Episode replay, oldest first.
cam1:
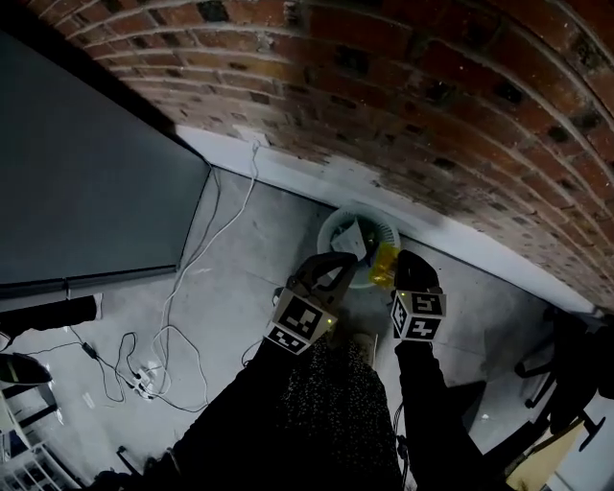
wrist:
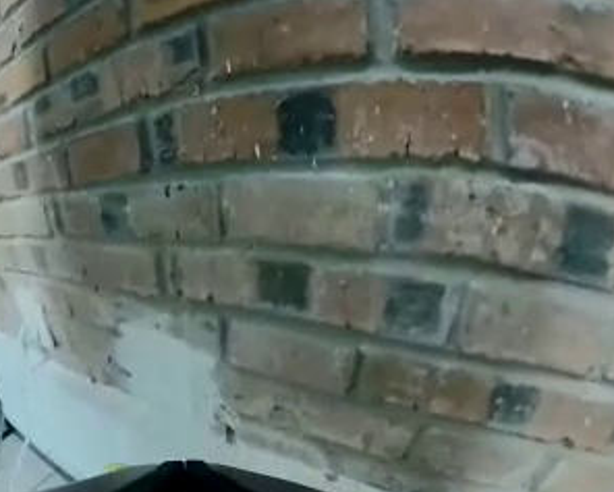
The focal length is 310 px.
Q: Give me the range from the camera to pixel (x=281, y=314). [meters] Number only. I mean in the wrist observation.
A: 0.250
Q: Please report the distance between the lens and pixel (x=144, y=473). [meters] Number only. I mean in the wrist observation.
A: 0.074
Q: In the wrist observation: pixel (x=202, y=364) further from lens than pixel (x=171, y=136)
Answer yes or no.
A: yes
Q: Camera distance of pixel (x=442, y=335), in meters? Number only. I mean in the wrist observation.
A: 0.221
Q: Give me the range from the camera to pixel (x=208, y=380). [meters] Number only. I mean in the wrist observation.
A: 0.292
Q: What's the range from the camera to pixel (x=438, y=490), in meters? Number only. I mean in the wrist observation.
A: 0.249
